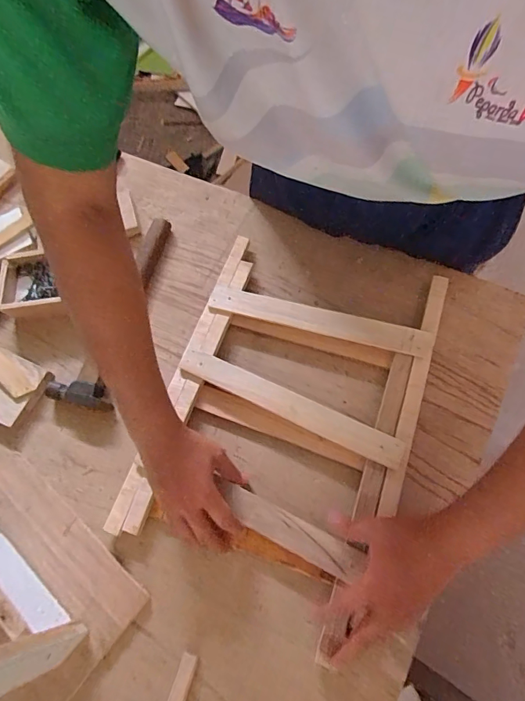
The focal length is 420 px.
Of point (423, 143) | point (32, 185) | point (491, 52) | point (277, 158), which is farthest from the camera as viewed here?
point (277, 158)

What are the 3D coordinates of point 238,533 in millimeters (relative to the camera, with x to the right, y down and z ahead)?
(-27, 208, 478)

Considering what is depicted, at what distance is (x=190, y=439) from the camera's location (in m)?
0.45

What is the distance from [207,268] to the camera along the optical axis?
2.104 feet

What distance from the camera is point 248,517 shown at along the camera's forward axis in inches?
18.80

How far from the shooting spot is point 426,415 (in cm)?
52.7

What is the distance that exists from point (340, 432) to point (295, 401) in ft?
0.22

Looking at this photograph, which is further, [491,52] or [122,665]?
[122,665]

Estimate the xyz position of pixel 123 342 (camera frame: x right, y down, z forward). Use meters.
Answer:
(-0.140, -0.008, 0.426)

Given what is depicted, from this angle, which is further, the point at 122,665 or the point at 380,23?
the point at 122,665

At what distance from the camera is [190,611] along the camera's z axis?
467 mm

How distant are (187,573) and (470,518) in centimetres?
31.1

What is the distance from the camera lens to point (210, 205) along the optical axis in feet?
2.24

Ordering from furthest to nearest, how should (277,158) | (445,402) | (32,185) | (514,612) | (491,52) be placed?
1. (514,612)
2. (445,402)
3. (277,158)
4. (32,185)
5. (491,52)

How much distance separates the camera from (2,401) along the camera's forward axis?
1.834 feet

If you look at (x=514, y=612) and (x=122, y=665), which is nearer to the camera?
(x=122, y=665)

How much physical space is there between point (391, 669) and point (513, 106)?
497mm

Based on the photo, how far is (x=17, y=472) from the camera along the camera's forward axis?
1.775 ft

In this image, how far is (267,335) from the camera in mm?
583

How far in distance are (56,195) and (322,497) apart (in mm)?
410

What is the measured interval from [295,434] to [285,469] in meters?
0.05

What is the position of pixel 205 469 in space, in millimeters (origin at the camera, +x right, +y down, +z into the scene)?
(-60, 126, 447)

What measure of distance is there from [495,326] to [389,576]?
0.34 m
